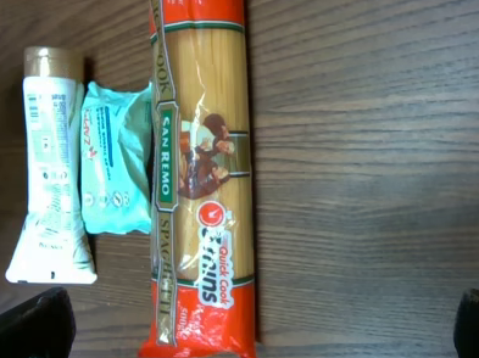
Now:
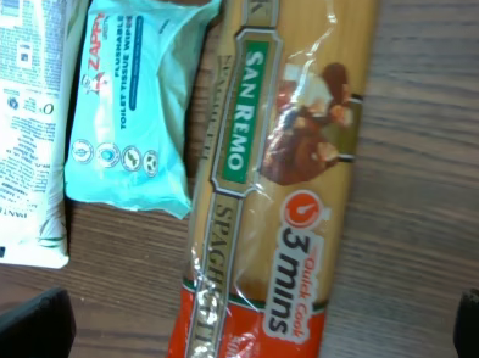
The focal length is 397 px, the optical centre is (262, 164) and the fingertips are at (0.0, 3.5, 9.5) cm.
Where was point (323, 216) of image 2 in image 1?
[226, 216]
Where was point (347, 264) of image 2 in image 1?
[267, 251]
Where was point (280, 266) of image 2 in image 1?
[204, 254]
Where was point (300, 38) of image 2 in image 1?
[188, 103]
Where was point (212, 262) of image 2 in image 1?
[164, 258]
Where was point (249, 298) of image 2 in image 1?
[188, 280]
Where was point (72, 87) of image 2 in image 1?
[78, 158]
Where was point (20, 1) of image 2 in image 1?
[38, 112]
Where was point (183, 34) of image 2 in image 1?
[131, 113]
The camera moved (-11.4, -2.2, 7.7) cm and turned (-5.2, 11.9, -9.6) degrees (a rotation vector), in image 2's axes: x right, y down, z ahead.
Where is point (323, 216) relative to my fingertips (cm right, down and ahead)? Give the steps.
Same point in image 1: (226, 216)
Lens distortion: small
With the camera's turn undone = (226, 216) rotated by (5.2, -11.9, 9.6) degrees = (135, 167)
Disparity in x = 135 - 323 = -188 px
Pixels from centre = 135 - 262 = -127 px
Depth = (focal length * move right - pixels from centre * move ahead) / disparity = (397 * (-11.4) - (-127) * 7.7) / (-188) = (-4525.8 - (-977.9)) / (-188) = -3547.9 / (-188) = 18.9 cm
Right of the camera = (x - centre x) * depth / focal length = (323 - 262) * 18.9 / 397 = 2.9 cm
Down from the camera = (y - centre y) * depth / focal length = (216 - 164) * 18.9 / 397 = 2.5 cm
Offset = (right, down, depth) - fingertips = (2.9, 2.5, 18.9) - (0.0, 3.5, 9.5) = (2.9, -1.0, 9.4) cm
Would the fingertips close on that exact spot? no
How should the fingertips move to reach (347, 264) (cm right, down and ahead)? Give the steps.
Same point in image 1: (267, 251)
Lens distortion: small
With the camera's turn undone = (267, 251) rotated by (5.2, -11.9, 9.6) degrees = (173, 208)
Disparity in x = 173 - 347 = -174 px
Pixels from centre = 173 - 262 = -89 px
Depth = (focal length * move right - pixels from centre * move ahead) / disparity = (397 * (-11.4) - (-89) * 7.7) / (-174) = (-4525.8 - (-685.3)) / (-174) = -3840.5 / (-174) = 22.1 cm
Right of the camera = (x - centre x) * depth / focal length = (347 - 262) * 22.1 / 397 = 4.7 cm
Down from the camera = (y - centre y) * depth / focal length = (264 - 164) * 22.1 / 397 = 5.6 cm
Offset = (right, down, depth) - fingertips = (4.7, 5.6, 22.1) - (0.0, 3.5, 9.5) = (4.7, 2.1, 12.6) cm
Would the fingertips close on that exact spot? no
